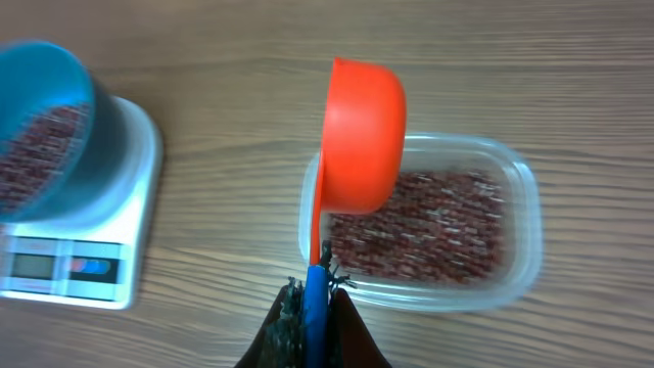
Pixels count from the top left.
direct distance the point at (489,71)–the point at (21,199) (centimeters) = 46.5
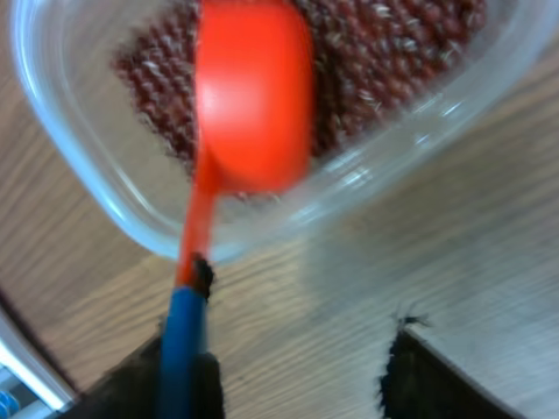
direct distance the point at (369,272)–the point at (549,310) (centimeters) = 8.5
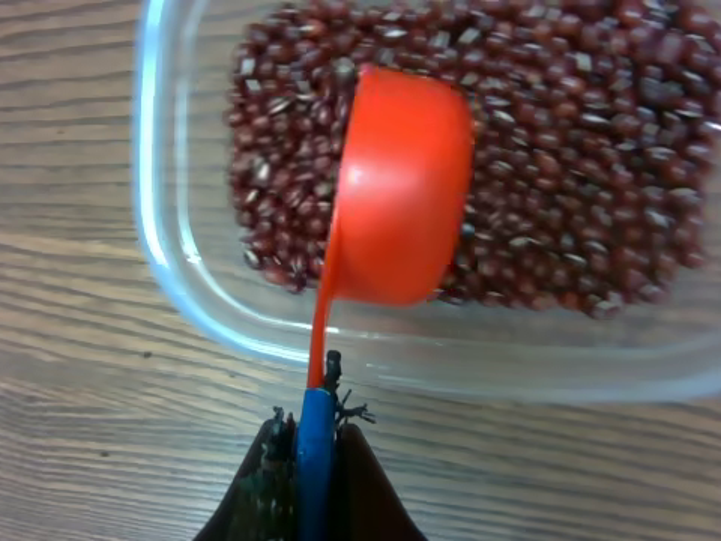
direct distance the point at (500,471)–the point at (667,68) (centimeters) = 14.3
